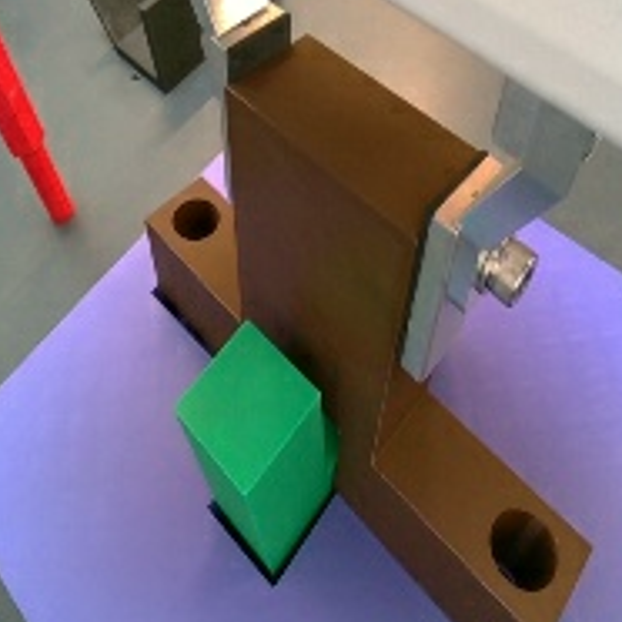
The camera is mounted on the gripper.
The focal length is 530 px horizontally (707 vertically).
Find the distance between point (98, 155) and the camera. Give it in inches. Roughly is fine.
The depth is 14 inches.
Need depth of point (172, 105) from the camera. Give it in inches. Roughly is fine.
About 15 inches from the camera.
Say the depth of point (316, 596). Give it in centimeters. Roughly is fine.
It's roughly 17 centimeters from the lens.
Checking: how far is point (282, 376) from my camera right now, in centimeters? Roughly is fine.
About 15 centimeters.
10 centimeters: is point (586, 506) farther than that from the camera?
yes
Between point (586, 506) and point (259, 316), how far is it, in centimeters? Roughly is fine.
Around 13 centimeters.
